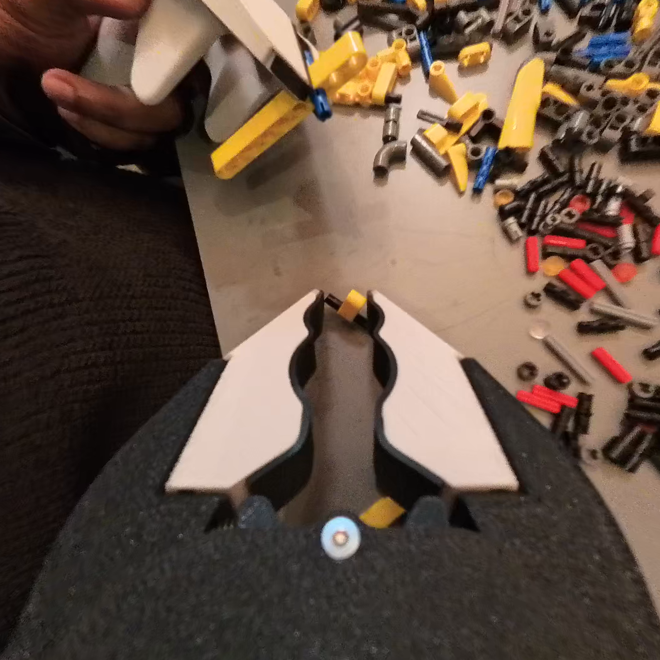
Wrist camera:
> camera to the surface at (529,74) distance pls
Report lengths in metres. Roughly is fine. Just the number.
0.15
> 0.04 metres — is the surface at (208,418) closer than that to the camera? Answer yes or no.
No.
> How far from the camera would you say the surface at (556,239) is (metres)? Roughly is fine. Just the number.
0.14
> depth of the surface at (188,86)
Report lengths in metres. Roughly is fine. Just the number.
0.19
